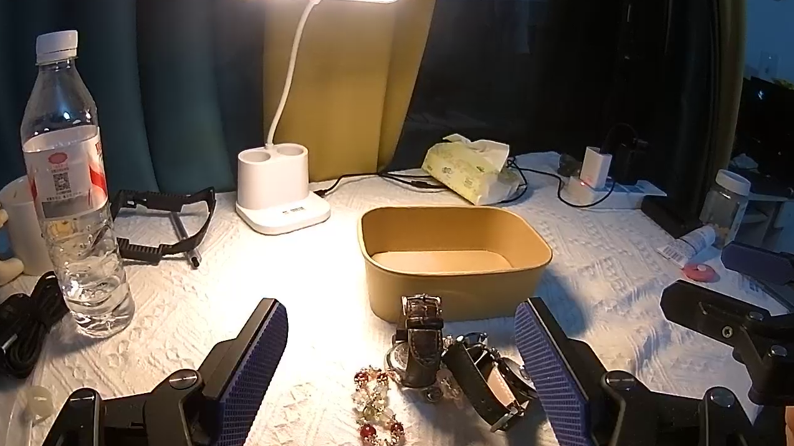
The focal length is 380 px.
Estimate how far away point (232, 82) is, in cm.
45.1
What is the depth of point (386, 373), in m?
0.249
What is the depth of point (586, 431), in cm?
6.2
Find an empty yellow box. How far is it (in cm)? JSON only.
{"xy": [456, 253], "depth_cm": 39.8}
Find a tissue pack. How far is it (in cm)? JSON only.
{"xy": [471, 172], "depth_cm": 50.8}
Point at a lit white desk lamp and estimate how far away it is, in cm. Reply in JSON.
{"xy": [280, 191], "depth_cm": 44.2}
